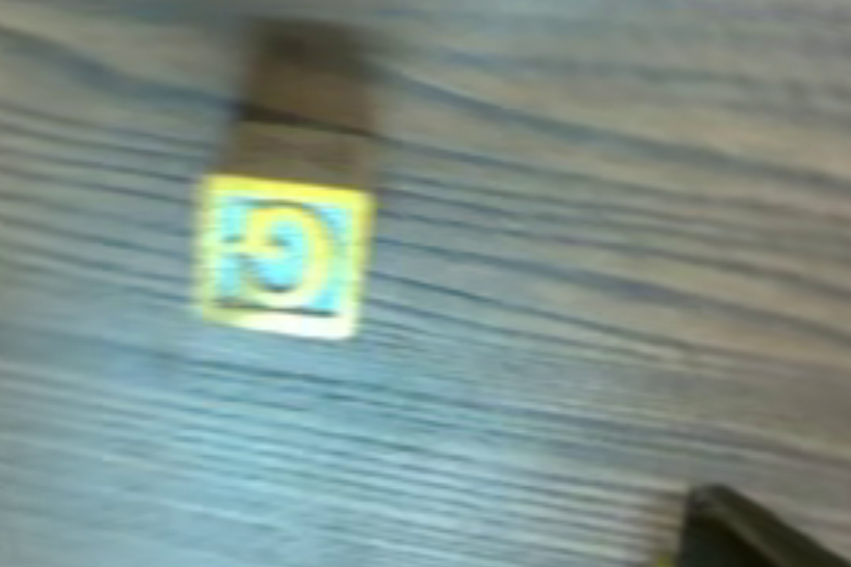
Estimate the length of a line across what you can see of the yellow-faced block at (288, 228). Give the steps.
True size ≈ 3.0 cm
Opposite edges: (200, 218), (370, 239)
Size in the image = √((370 − 200)² + (239 − 218)²) = 171 px
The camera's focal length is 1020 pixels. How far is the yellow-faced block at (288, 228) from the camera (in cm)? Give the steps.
Distance from the camera = focal length × true size / size in the image = 1020 × 3.0 / 171 = 17.9 cm
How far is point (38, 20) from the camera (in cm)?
20.2
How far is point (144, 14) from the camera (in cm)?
20.0
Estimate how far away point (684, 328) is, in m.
0.212
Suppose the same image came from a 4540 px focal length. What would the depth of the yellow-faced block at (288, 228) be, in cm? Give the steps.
Distance from the camera = focal length × true size / size in the image = 4540 × 3.0 / 171 = 79.6 cm
